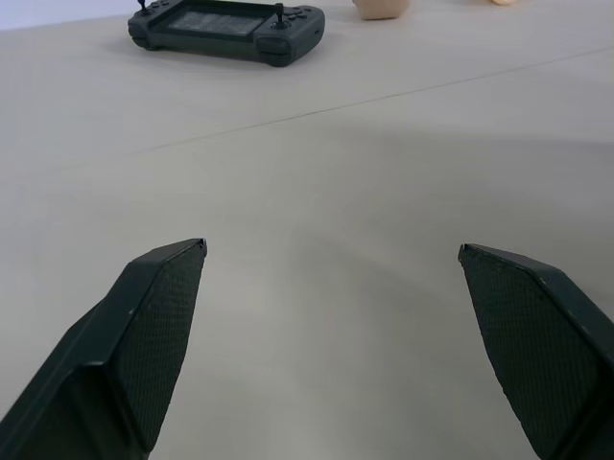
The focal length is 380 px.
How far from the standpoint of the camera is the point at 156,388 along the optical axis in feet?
0.23

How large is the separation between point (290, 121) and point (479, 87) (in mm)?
164

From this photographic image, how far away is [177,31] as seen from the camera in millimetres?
390

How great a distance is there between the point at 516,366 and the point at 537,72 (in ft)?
1.15

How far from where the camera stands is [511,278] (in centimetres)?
7.7

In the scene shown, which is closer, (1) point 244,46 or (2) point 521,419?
(2) point 521,419

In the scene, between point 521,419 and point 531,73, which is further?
point 531,73

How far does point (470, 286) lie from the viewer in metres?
0.10

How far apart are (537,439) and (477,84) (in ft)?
1.04

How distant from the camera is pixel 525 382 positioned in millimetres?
71

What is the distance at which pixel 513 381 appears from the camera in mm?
74

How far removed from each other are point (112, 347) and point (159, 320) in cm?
1.3

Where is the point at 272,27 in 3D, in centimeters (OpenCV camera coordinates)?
(-3.2, -19.9, 36.7)

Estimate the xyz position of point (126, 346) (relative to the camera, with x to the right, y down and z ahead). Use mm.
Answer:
(-28, 18, 59)

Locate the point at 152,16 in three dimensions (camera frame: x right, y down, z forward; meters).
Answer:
(-0.162, -0.227, 0.396)

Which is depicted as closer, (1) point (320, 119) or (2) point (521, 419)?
(2) point (521, 419)

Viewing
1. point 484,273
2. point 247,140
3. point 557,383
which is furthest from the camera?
point 247,140

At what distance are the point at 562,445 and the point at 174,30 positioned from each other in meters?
0.45

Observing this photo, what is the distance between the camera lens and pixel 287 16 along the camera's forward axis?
0.38 meters

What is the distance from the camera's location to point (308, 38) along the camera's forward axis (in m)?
0.36

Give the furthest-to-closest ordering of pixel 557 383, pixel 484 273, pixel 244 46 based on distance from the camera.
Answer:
pixel 244 46 → pixel 484 273 → pixel 557 383

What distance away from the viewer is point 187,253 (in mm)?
88
